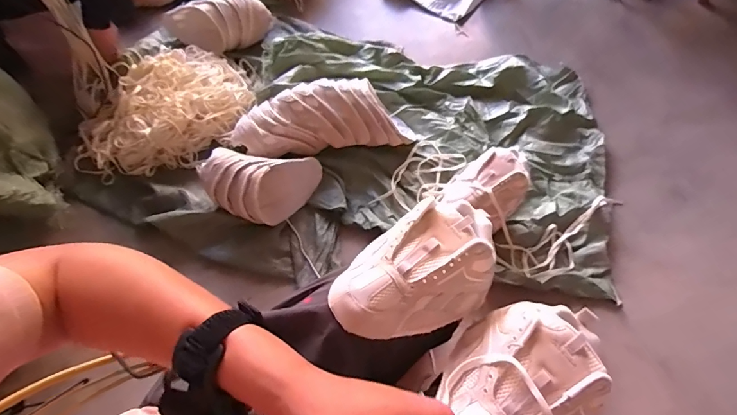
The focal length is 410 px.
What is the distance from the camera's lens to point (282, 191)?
101.2cm

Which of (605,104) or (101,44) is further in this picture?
(605,104)

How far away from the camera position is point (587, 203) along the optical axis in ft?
3.452

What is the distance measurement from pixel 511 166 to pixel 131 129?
92.7 cm

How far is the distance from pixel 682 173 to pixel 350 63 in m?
0.992

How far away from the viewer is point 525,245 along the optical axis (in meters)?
1.022

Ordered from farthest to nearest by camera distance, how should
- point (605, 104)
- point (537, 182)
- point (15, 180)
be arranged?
point (605, 104) > point (537, 182) > point (15, 180)

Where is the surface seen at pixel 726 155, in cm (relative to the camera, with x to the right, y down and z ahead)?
(103.0, -15.1, 118.8)

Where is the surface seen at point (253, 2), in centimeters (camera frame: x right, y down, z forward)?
(-34.5, -61.3, 123.4)

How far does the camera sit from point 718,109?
1.277 meters

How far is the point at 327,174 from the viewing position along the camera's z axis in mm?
1068

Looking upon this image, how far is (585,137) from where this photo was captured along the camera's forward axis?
3.822 feet

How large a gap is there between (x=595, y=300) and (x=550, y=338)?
644mm

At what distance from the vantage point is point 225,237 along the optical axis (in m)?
0.987

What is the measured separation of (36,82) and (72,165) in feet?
1.085

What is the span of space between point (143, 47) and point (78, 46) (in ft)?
0.512

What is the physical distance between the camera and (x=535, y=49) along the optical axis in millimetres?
1416

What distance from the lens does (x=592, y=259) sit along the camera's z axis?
101.5cm

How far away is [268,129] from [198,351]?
84.5 cm

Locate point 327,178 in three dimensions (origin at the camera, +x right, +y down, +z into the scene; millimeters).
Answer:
(-106, -75, 1061)

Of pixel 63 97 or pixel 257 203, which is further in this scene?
pixel 63 97

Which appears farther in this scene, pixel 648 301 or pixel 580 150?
pixel 580 150

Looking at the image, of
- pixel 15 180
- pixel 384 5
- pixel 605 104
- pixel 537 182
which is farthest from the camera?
pixel 384 5
